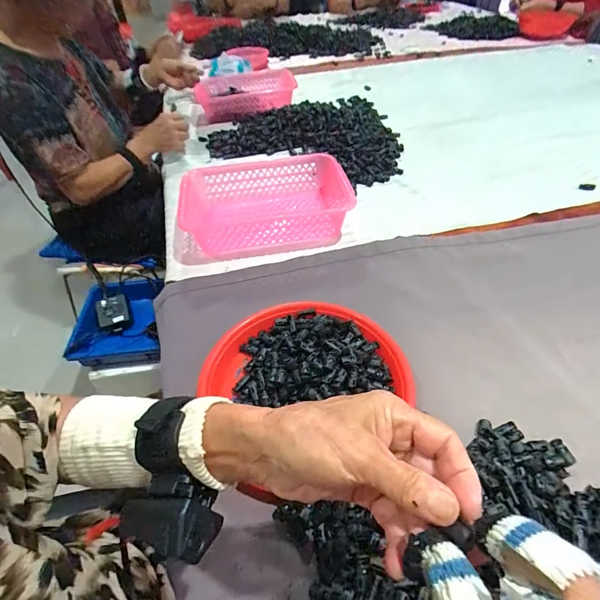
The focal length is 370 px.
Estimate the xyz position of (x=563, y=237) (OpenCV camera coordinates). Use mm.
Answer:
(468, -111, 650)

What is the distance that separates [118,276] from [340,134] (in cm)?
71.2

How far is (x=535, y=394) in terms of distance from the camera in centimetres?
47.1

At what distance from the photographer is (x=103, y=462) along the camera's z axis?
0.27 m

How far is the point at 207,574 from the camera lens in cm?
34.8

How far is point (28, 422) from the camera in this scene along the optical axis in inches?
10.36

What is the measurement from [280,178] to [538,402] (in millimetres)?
612

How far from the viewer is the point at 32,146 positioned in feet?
2.64

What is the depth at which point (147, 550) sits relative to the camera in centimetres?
35.2

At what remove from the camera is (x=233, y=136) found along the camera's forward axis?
39.35 inches

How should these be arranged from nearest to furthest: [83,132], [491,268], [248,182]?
[491,268], [248,182], [83,132]

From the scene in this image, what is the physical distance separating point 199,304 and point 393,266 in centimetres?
33.5

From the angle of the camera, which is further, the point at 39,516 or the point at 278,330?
the point at 278,330

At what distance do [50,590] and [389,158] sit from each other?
91.8cm

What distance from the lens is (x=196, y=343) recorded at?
2.123ft

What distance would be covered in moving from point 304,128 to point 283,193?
0.903ft

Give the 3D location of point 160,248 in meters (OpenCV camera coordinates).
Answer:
(-0.388, -0.143, 1.020)

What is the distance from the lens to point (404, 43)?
1.84 meters

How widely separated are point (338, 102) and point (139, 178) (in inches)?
28.02

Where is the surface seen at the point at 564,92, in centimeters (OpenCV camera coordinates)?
(83.6, -65.4, 115.6)

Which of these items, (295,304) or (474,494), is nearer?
(474,494)

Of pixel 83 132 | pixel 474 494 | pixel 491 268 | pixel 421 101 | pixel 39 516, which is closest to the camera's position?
pixel 474 494

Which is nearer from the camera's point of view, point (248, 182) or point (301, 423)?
point (301, 423)
